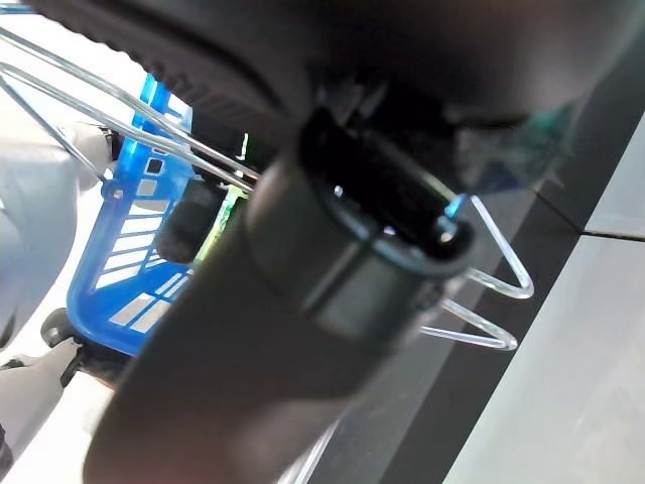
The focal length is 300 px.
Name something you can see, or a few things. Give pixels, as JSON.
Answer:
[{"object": "thin wire handles", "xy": [524, 284]}]

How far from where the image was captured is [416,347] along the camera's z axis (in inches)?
19.21

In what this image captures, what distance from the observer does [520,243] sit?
1.684 feet
